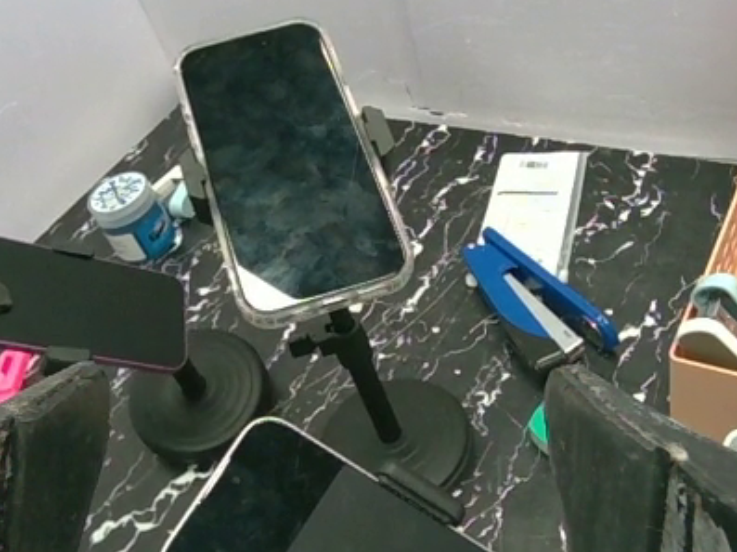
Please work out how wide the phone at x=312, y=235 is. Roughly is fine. The phone at x=312, y=235 is approximately 7 cm in width.
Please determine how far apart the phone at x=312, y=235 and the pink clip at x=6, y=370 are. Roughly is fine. The distance separating the phone at x=312, y=235 and the pink clip at x=6, y=370 is roughly 52 cm.
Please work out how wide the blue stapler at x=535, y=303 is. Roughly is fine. A grasp on the blue stapler at x=535, y=303 requires a jaw opening of about 6 cm.
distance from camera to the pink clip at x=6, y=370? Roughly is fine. Relative to the camera, the pink clip at x=6, y=370 sits at a depth of 74 cm.
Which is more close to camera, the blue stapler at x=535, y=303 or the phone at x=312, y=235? In the depth comparison of the blue stapler at x=535, y=303 and the phone at x=312, y=235, the closer one is the phone.
